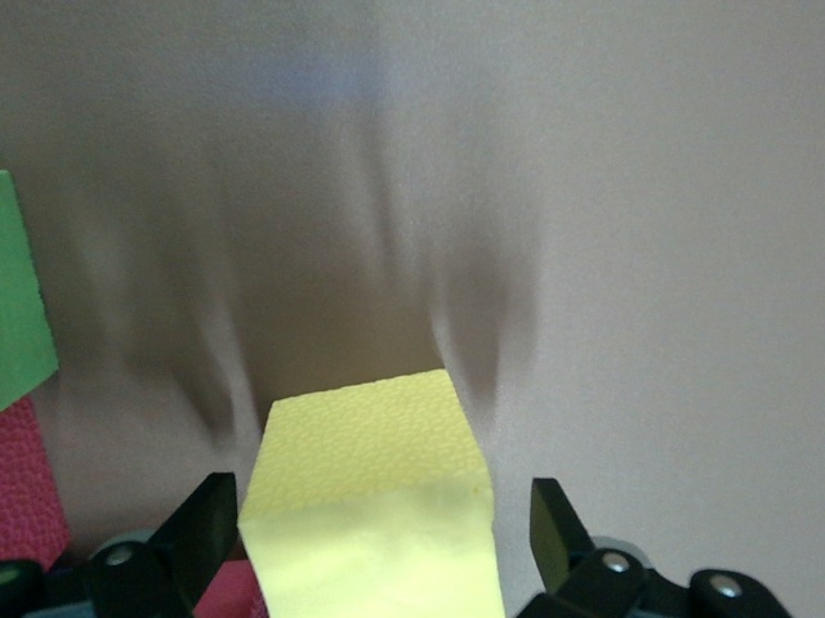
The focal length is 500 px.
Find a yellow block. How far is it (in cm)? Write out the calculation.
Position in the image: (365, 520)
Endpoints: (240, 516), (492, 491)
Size in the image = √((492 − 240)² + (516 − 491)²) = 253 px
Actual size ≈ 5.7 cm
Distance from the camera = focal length × actual size ÷ size in the image = 500 × 5.7 ÷ 253 = 11.3 cm
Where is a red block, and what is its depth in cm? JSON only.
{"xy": [32, 522], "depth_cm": 15.8}
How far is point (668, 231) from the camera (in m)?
0.164
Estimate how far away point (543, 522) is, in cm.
13.6
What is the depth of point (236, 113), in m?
0.138
